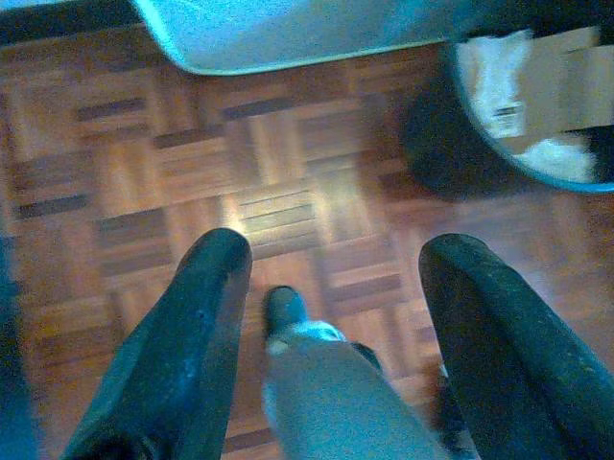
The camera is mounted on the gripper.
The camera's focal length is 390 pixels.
Looking at this photo, what's the depth of point (521,383)? -> 2.4 in
What is the distance between the camera and point (497,25)? -> 20.1 in
Give an estimate of the distance between point (365,275) and point (328,227). -> 4.0 in
Of the two, point (121,245) and point (583,114), which one is farther back? -> point (121,245)
In the actual world, point (121,245) is how far from point (583,114)? -> 27.2 in
